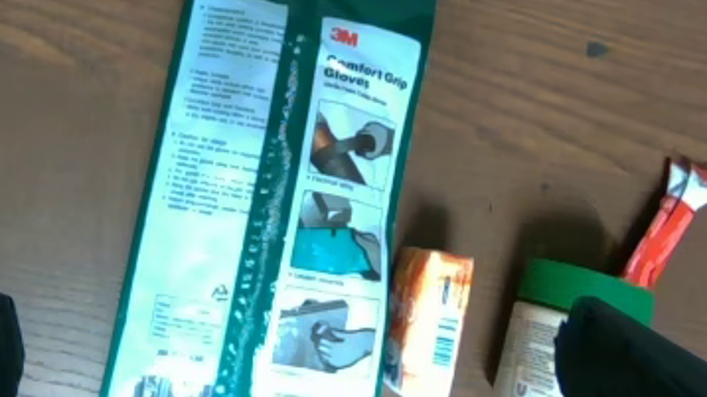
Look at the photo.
- the small orange box located at (431,285) left or right of hand: Right.
- tool tip to the small orange box located at (431,285) along axis: 0.178 metres.
